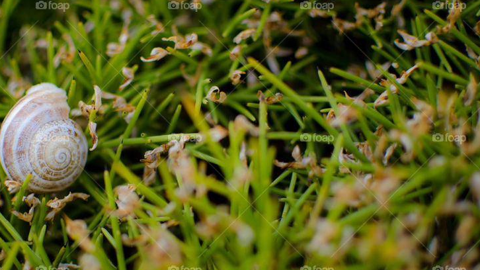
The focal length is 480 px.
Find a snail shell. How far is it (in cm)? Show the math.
Location: (41, 140)
Edge pixels: (36, 85), (48, 192)
Size in pixels = √((48 - 36)² + (192 - 85)²) = 108 px
Physical size ≈ 1.8 cm
Distance = focal length · physical size / size in pixels = 480 · 1.8 / 108 = 8.0 cm
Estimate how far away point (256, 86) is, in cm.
8.5
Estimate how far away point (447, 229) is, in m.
0.066
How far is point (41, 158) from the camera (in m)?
0.079
